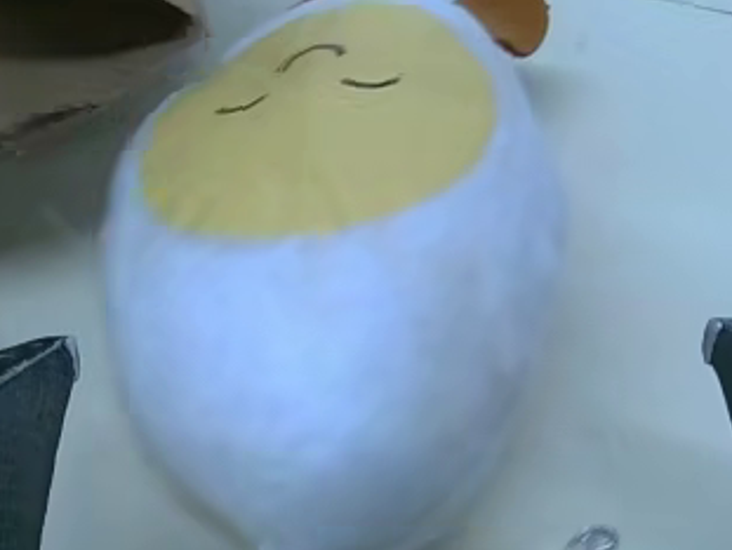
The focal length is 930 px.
Q: Looking at this photo, is the spot at <52, 360> or the spot at <201, 255> farther from where the picture was taken? Reply in plain English.
A: Depth comparison of the spot at <52, 360> and the spot at <201, 255>: the farther is the spot at <201, 255>.
Q: How much distance lies between the spot at <474, 1> and the egg toy located at <333, 278>, point to point? Reply in plain English.
A: In the real scene, the spot at <474, 1> and the egg toy located at <333, 278> are separated by 8.5 cm, point to point.
Q: Need depth of the spot at <241, 229> from the camera. Reply in plain English.
A: Measured from the camera, the spot at <241, 229> is 12.0 cm away.
Q: Check which of the spot at <455, 219> and the spot at <474, 1> is farther from the camera. Reply in plain English.
A: Of the spot at <455, 219> and the spot at <474, 1>, the camera is farther from the spot at <474, 1>.
Q: How far away does the egg toy located at <333, 278> sit from the point where this was shot? Reply in plain English.
A: The distance between the lens and the egg toy located at <333, 278> is 11.3 cm.
Q: Depth of the spot at <337, 177> from the viewer? Reply in plain English.
A: The spot at <337, 177> is at a depth of 12.0 cm.
